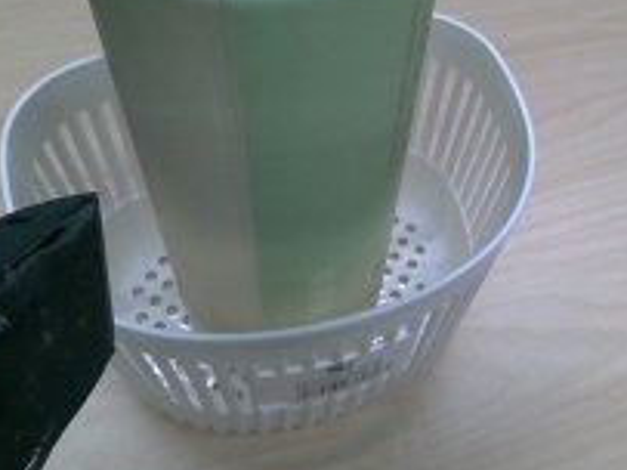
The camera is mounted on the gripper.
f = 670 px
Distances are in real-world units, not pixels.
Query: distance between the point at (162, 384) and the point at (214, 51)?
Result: 5.0 inches
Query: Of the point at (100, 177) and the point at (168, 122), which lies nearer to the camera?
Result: The point at (168, 122)
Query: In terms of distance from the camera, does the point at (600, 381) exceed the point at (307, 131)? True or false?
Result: True
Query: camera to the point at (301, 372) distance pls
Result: 7.7 inches
